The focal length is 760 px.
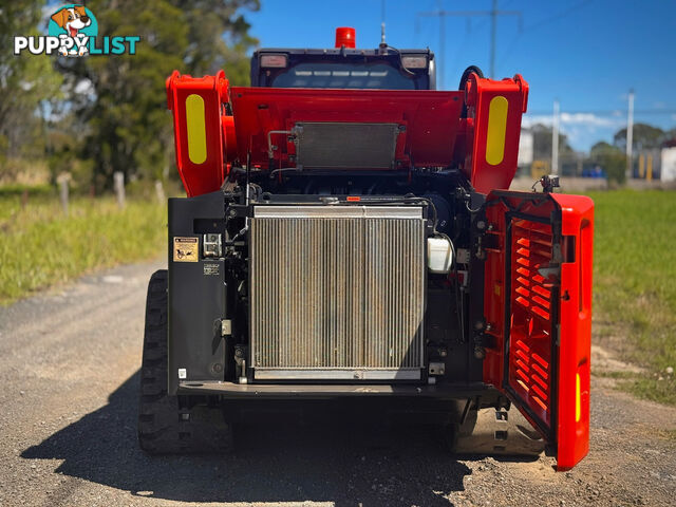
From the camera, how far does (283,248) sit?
4.27m

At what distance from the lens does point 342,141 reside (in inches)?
195

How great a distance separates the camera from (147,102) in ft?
97.3

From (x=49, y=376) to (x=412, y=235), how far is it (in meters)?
4.25

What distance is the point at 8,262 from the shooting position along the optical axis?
1202 cm

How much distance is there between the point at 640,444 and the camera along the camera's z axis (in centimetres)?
527

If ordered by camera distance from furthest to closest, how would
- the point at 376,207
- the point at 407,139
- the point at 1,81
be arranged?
the point at 1,81, the point at 407,139, the point at 376,207

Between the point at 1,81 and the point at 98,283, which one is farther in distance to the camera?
the point at 1,81

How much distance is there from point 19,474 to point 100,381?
2224 mm

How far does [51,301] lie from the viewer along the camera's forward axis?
10820mm

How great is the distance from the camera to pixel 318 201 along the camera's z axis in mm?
4367

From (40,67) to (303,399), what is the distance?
2481cm

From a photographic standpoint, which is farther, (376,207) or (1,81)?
(1,81)

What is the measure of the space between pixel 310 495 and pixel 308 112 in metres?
2.31

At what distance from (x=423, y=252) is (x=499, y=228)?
0.45 metres

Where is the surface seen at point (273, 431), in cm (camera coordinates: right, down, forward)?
(-47, 128, 548)

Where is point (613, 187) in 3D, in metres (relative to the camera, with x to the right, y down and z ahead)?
(20.24, -4.86, 55.88)

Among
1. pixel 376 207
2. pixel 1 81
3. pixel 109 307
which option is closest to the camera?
pixel 376 207

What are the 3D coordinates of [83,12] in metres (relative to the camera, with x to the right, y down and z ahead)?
(-7.33, -6.96, 21.91)

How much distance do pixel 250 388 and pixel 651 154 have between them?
70.6m

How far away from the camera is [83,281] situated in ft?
41.5

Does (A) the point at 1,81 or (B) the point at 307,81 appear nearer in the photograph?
(B) the point at 307,81

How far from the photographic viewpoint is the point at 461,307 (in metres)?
4.40
